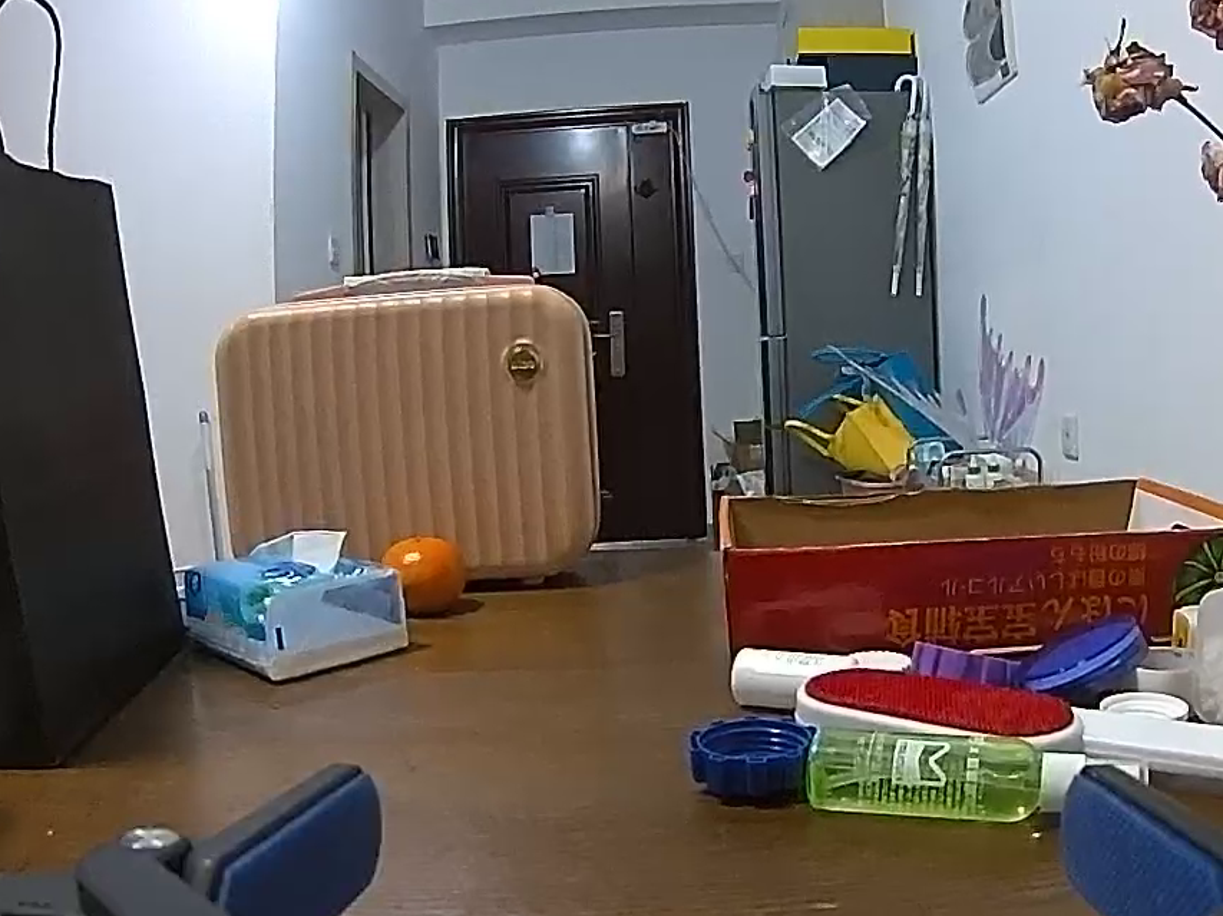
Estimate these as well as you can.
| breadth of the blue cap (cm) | 5 |
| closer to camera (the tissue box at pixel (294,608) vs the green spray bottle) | green spray bottle |
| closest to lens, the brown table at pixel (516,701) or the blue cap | blue cap |
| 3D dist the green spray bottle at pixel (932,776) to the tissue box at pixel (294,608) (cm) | 40 |
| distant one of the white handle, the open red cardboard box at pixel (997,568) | open red cardboard box |
